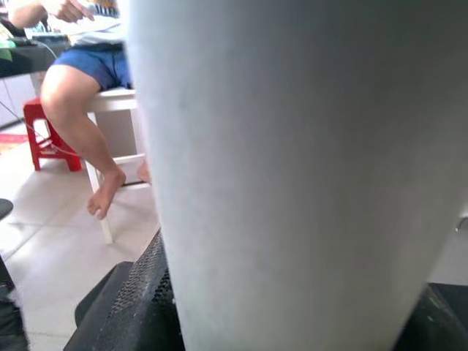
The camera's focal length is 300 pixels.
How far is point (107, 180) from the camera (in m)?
1.088
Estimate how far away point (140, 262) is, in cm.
7.1
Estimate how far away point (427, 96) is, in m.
0.043
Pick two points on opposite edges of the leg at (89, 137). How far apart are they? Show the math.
Actual span ~ 47.0 cm
Edge pixels: (57, 64), (114, 193)
Span in pixels = sqrt((114 - 57)**2 + (193 - 64)**2) = 141 px
